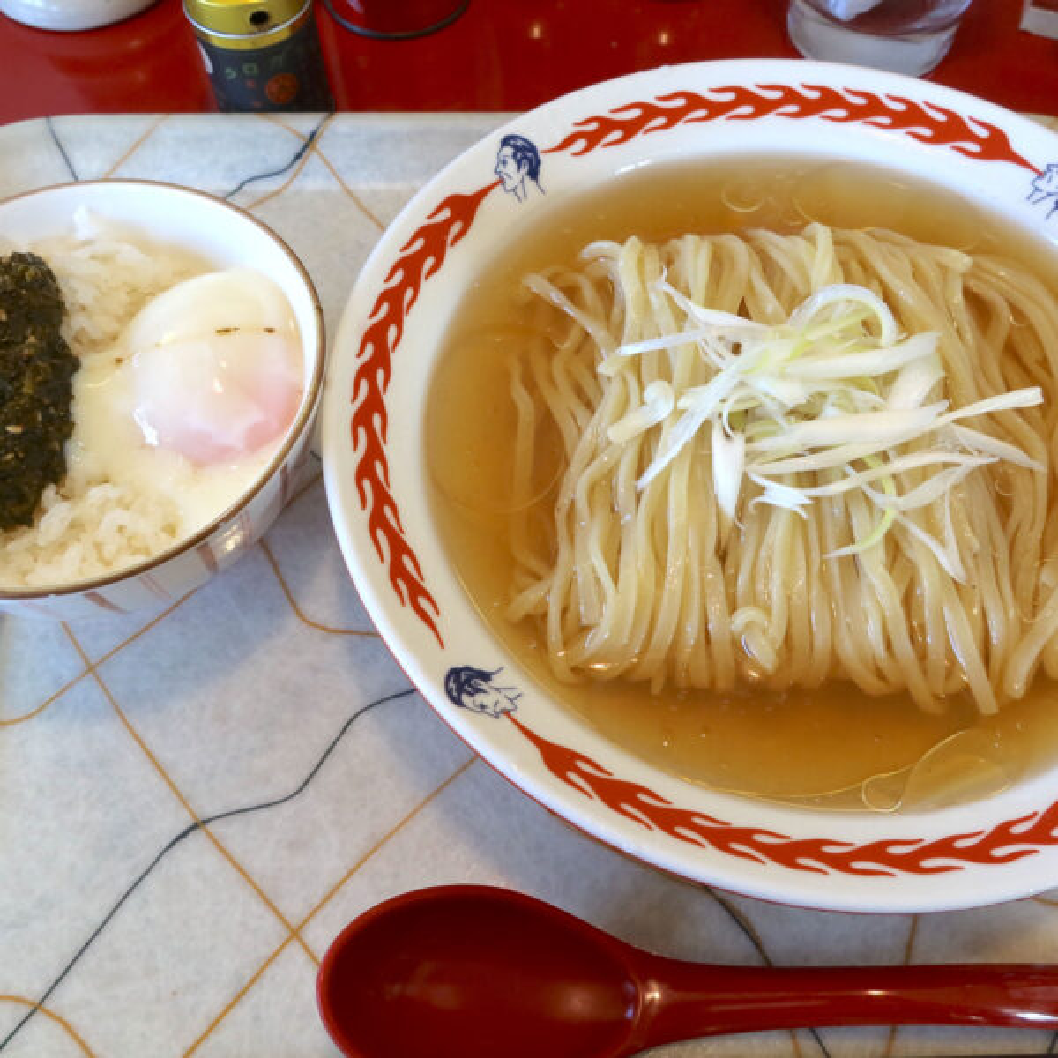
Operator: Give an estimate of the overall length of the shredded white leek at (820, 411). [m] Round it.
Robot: about 0.12m
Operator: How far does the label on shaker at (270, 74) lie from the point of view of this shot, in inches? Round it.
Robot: about 19in
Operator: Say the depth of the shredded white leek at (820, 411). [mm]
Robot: about 384mm
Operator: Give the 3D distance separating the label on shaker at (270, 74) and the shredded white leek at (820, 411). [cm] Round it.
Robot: about 23cm
